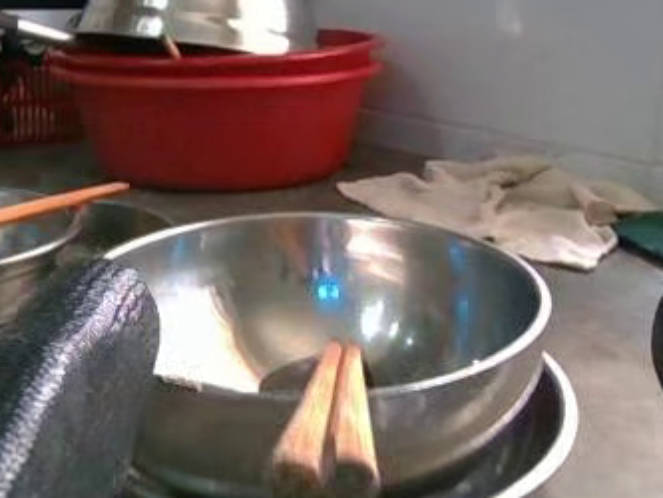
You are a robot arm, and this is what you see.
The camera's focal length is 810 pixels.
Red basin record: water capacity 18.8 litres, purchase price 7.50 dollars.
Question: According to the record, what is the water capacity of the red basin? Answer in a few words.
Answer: 18.8 litres

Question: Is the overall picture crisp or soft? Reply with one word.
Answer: Soft

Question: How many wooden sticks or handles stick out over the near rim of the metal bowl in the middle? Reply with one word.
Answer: Two

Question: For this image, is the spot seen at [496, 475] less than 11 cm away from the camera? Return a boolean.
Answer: False

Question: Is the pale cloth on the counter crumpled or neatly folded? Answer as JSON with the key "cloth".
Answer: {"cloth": "crumpled"}

